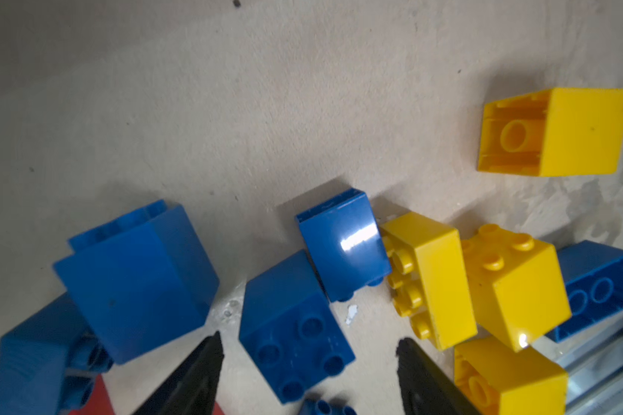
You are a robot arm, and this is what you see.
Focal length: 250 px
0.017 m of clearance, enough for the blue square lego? no
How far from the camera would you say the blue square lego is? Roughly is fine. 0.09 m
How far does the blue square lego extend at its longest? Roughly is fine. 0.05 m
